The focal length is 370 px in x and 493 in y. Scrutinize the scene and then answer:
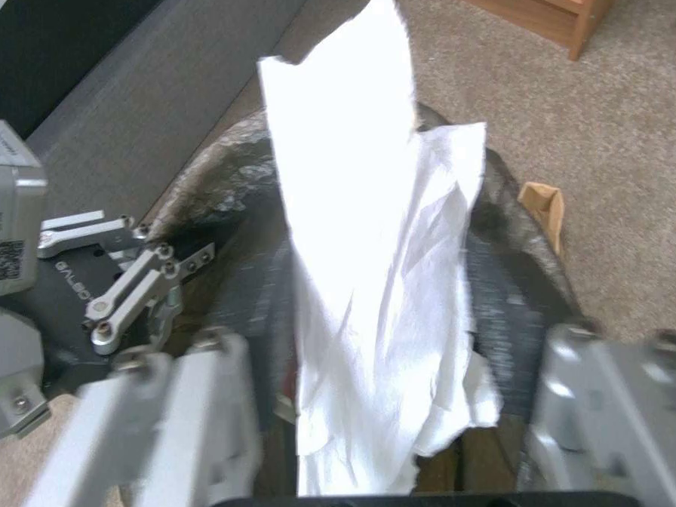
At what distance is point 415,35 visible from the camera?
25.75 inches

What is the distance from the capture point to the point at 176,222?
227 millimetres

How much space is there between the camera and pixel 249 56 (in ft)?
2.309

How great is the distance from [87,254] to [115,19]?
0.471m

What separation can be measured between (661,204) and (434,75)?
34.7 cm

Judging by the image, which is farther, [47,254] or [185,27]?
[185,27]

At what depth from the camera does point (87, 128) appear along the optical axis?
21.58 inches

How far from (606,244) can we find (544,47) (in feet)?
0.889

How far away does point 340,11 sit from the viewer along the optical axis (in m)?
0.726

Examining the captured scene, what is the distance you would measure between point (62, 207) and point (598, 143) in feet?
2.596

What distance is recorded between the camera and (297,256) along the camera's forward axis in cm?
12.0

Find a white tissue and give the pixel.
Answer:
(378, 280)

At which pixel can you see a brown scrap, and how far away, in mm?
(544, 207), 440 mm

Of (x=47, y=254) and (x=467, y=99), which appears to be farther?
(x=467, y=99)

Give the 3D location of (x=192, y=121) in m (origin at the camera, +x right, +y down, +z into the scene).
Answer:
(-0.264, -0.180, 0.667)

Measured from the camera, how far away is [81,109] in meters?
0.542

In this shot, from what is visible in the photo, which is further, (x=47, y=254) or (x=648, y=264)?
(x=648, y=264)

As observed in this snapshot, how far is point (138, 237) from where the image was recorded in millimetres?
217

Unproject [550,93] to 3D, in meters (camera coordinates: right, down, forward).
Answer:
(0.322, -0.182, 0.543)
